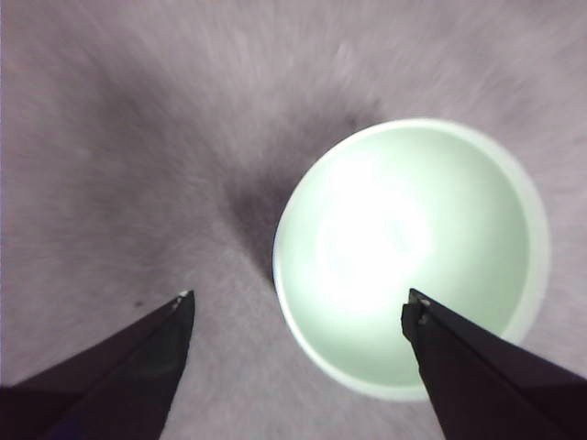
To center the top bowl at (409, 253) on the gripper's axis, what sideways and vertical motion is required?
Right by 7.7 cm, down by 5.2 cm.

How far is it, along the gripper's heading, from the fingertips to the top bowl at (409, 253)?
Approximately 15.1 cm.

